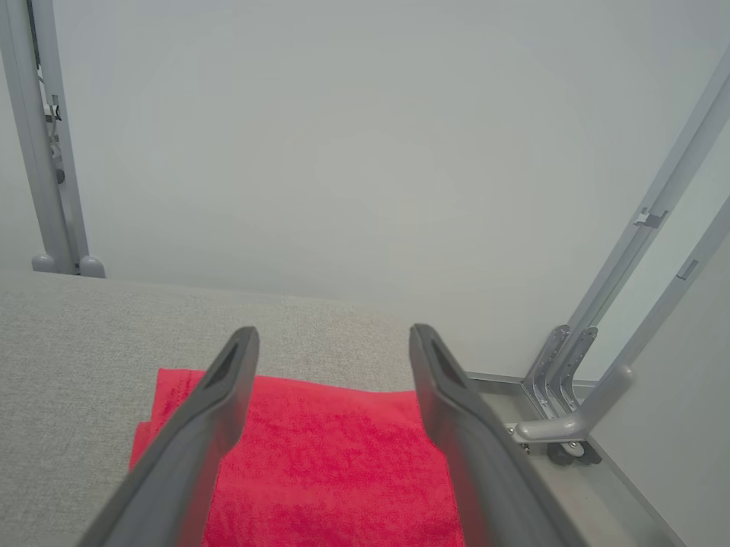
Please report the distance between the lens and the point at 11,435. Approx. 19.3 centimeters.
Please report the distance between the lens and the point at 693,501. Approx. 55.9 centimeters.
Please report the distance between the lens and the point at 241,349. Approx. 8.9 centimeters.
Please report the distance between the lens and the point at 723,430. Approx. 54.2 centimeters.
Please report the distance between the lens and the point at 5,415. Approx. 20.3 centimeters.
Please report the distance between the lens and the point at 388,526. Approx. 16.0 centimeters.
